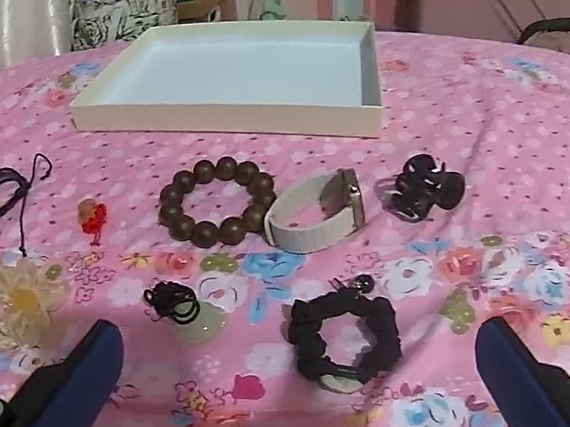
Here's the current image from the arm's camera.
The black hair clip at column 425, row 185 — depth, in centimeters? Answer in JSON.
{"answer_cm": 30.5}
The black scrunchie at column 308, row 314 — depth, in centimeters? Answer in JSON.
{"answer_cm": 24.3}
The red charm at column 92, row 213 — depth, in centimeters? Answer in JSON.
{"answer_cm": 32.8}
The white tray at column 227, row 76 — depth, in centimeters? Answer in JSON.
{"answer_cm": 51.3}
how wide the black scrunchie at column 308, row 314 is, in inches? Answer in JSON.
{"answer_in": 2.3}
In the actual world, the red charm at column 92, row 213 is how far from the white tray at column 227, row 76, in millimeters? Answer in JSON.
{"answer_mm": 260}
